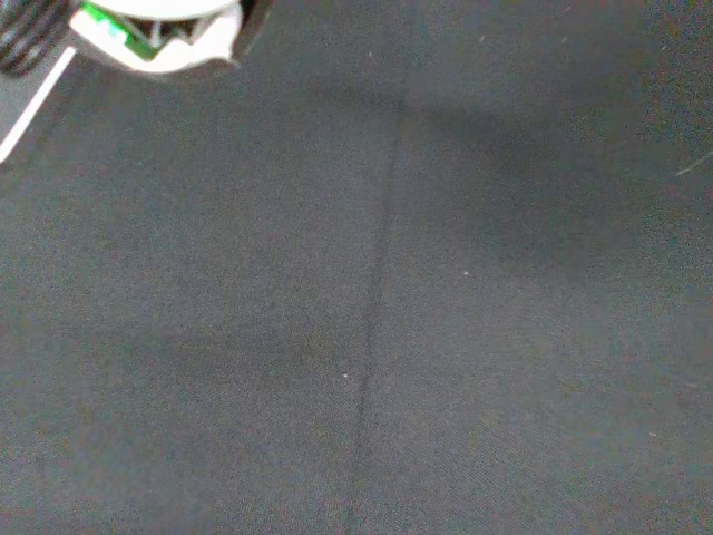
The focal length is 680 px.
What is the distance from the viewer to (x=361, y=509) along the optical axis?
0.203 metres

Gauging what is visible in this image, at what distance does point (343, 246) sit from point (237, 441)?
0.273ft

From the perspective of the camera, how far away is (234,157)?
277mm

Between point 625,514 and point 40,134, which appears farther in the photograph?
point 40,134

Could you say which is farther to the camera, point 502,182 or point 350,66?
point 350,66

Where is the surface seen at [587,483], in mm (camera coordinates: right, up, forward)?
(71, -67, 213)

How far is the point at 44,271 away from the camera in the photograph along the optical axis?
0.239 meters

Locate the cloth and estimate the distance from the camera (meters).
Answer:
(446, 336), 0.238 meters

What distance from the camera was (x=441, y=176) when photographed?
11.06 inches

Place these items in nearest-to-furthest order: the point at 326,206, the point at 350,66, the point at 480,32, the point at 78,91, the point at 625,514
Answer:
the point at 625,514, the point at 326,206, the point at 78,91, the point at 350,66, the point at 480,32

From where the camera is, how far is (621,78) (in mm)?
327

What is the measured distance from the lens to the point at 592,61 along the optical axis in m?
0.332

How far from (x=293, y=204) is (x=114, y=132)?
0.265 ft

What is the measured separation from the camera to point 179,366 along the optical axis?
223 mm

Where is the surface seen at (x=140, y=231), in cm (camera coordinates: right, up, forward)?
(-8.1, 1.4, 25.2)

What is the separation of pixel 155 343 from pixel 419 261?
99mm

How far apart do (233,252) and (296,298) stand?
0.100 feet

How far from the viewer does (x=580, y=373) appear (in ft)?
0.770
